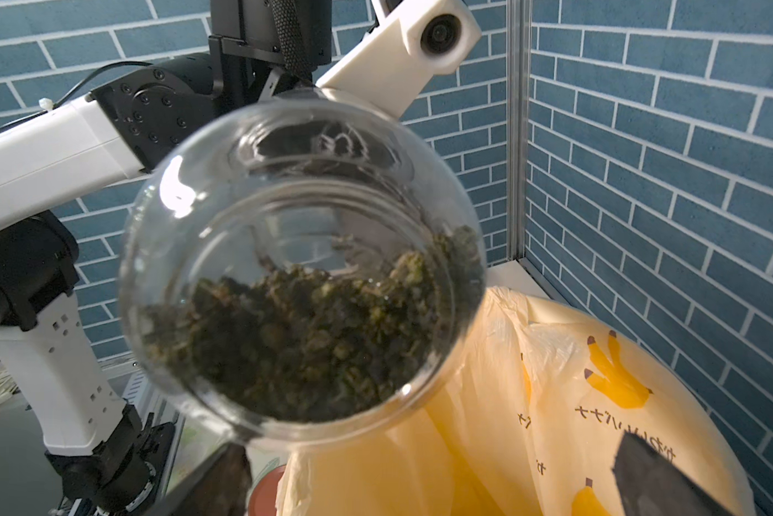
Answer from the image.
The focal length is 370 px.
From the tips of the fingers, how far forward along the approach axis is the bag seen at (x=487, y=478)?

17 cm

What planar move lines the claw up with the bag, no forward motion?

6 cm to the right, then 27 cm down

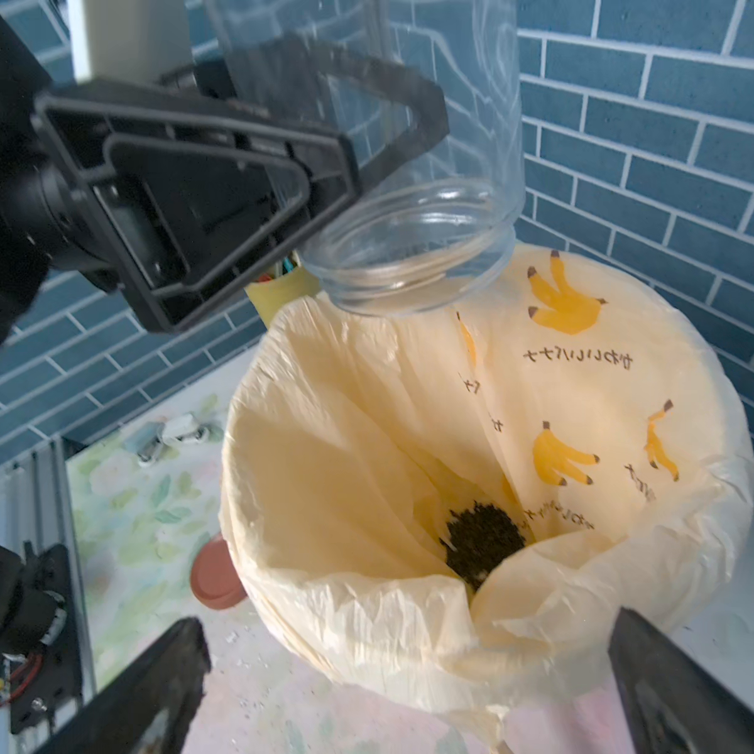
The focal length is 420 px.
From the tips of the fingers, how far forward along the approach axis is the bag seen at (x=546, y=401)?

24 cm

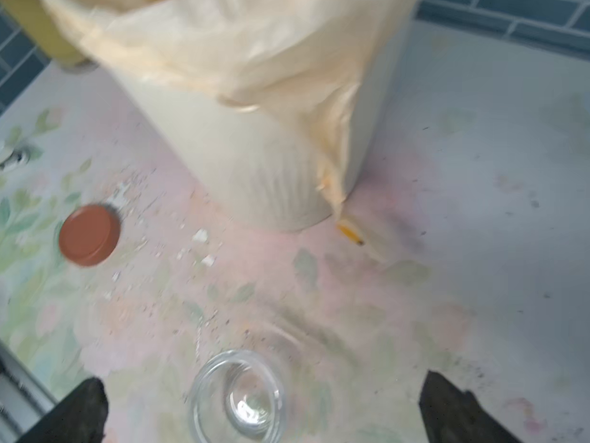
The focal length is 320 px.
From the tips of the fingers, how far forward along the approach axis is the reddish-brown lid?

32 cm

